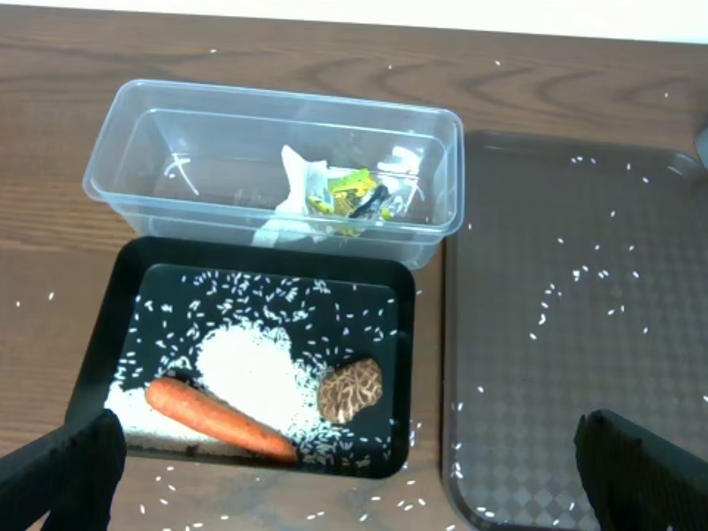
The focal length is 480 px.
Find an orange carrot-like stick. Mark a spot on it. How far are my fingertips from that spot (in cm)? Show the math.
Where the fingertips would meet: pixel (349, 435), depth ≈ 9.5 cm
Orange carrot-like stick: pixel (171, 397), depth ≈ 39.1 cm
Ahead = object depth − fingertip depth = 39.1 − 9.5 = 29.6 cm
Right of the fingertips ≈ -14.9 cm
Down from the fingertips ≈ 7.4 cm
Total distance = √(ahead² + right² + down²) = √(29.6² + (-14.9)² + 7.4²) = 34.0 cm
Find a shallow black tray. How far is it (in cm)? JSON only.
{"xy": [152, 252], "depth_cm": 45.4}
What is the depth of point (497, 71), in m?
0.60
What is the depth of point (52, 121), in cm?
54.2
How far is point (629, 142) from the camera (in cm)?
56.2
